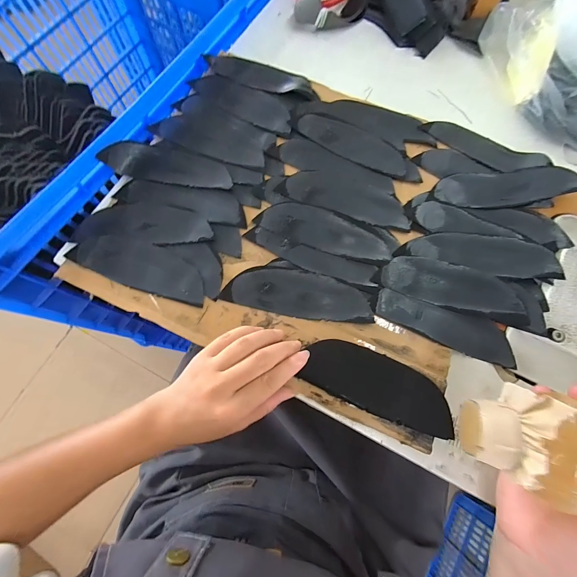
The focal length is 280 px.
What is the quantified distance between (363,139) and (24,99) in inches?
20.55

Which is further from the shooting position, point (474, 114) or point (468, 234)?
point (474, 114)

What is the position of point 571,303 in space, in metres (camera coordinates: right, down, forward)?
(0.271, 0.014, 0.272)

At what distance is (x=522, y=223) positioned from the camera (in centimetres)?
29.7

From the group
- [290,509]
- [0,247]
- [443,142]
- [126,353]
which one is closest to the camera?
[0,247]

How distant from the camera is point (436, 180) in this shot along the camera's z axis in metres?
0.324

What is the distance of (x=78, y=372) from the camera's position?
99.4 centimetres

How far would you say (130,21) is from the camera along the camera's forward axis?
0.696 meters

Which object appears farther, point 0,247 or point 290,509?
point 290,509

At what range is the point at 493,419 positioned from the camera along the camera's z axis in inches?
7.03

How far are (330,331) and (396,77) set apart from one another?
1.181 feet

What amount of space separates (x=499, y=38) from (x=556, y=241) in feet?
0.957

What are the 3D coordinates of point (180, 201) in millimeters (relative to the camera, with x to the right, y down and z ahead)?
(-118, -95, 310)

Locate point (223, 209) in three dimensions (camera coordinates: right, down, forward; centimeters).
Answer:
(-7.1, -8.6, 31.0)

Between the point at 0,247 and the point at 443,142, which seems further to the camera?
the point at 443,142

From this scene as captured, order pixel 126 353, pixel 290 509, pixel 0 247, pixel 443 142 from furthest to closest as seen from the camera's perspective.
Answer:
pixel 126 353, pixel 443 142, pixel 290 509, pixel 0 247

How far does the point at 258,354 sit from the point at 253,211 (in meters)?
0.160

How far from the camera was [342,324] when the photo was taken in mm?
282

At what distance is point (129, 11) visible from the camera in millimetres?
682

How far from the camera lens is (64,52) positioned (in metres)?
0.611

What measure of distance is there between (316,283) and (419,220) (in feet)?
0.443

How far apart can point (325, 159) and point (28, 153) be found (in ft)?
1.229

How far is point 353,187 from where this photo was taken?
0.320 m
